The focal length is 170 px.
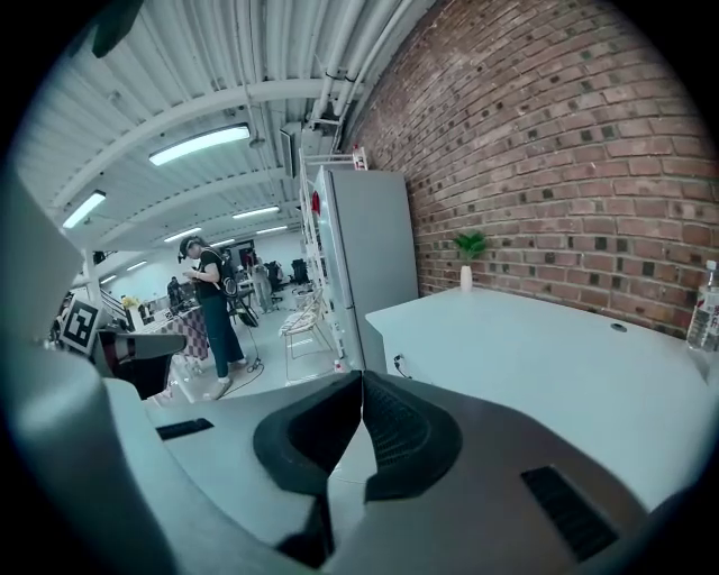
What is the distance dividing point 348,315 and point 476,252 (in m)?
0.764

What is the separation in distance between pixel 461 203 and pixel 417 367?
32.75 inches

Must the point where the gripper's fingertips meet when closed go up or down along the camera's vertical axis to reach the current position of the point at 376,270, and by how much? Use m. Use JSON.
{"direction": "up", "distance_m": 0.150}

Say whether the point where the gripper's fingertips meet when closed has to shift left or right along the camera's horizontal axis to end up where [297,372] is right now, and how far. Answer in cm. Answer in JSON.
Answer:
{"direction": "left", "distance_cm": 60.0}

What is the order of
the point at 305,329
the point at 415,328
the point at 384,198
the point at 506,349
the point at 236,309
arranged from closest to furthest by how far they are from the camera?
the point at 506,349 → the point at 415,328 → the point at 384,198 → the point at 305,329 → the point at 236,309

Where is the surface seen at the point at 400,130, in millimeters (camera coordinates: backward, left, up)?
(-973, -288, 1141)

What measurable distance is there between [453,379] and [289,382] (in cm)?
146.0

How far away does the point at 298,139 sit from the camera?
175.5 cm

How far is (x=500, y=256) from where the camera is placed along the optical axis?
635mm

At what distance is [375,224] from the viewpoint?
99.2cm

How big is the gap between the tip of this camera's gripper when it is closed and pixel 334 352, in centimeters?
176.2

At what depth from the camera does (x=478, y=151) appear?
0.568m

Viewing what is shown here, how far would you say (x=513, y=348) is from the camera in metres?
0.324

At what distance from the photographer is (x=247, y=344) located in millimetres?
2139

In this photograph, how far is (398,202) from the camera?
1030 mm

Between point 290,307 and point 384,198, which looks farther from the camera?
point 290,307

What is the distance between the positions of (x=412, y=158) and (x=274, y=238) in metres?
3.906

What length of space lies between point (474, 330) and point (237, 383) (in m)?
1.934

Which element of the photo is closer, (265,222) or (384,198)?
(384,198)

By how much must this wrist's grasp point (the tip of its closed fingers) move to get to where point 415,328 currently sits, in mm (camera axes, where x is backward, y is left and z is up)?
(-428, -183, -87)

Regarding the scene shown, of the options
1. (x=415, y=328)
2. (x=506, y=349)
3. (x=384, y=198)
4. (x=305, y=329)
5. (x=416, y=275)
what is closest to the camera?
(x=506, y=349)

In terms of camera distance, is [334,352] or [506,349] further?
[334,352]

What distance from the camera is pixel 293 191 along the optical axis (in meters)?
3.732

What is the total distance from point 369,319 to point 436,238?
2.294 ft

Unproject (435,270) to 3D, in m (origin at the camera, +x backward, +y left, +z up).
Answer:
(-1.069, -0.490, 0.105)

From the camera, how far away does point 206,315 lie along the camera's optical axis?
1285 millimetres

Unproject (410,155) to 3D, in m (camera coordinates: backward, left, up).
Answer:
(-0.979, -0.340, 0.901)
